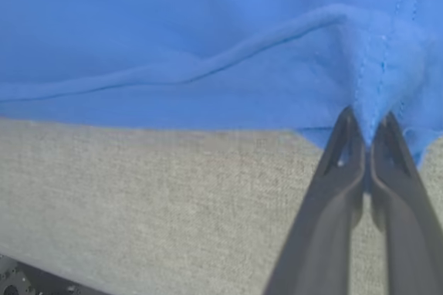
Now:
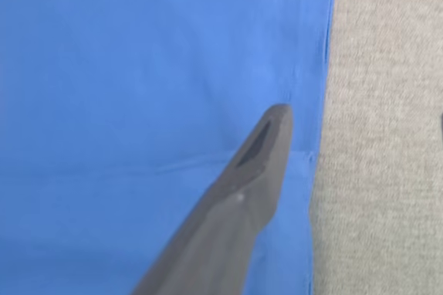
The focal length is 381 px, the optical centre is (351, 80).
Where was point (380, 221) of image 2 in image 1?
out of view
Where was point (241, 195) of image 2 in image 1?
on the gripper
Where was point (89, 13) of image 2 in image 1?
out of view
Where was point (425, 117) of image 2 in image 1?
out of view
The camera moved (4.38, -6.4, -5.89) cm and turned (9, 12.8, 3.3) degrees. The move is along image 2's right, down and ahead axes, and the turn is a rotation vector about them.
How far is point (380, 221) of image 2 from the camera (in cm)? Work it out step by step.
In image 1: out of view, so can't triangulate
Depth: about 18.0 cm
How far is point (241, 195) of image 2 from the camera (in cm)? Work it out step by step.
In image 1: it moves with the camera, so can't triangulate
Depth: about 7.6 cm
